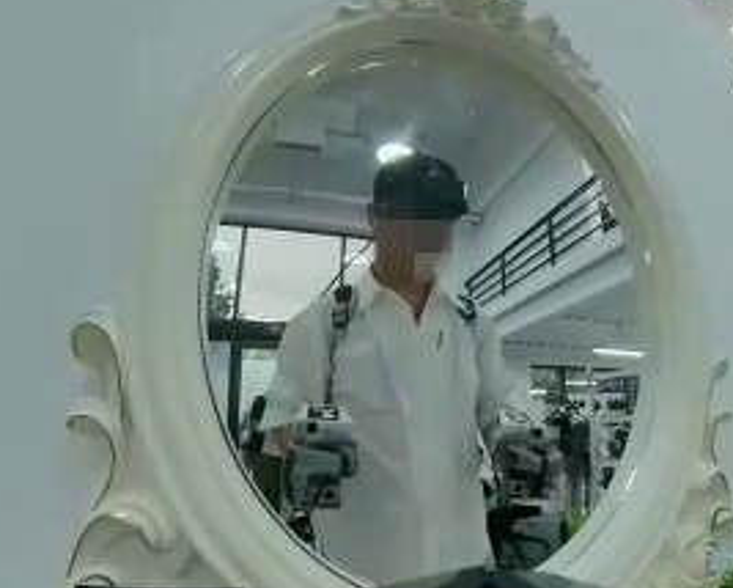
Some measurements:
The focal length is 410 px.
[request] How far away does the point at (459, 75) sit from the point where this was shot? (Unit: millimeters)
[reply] About 462 mm from the camera.
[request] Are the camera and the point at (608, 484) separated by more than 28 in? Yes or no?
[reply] no
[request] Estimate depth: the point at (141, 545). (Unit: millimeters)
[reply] Approximately 254 mm.
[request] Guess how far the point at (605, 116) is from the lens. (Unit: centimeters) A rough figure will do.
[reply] 43 cm or so.
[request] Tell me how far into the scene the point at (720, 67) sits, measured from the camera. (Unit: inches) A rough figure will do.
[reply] Around 26 in.
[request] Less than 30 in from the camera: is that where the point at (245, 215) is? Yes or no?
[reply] yes
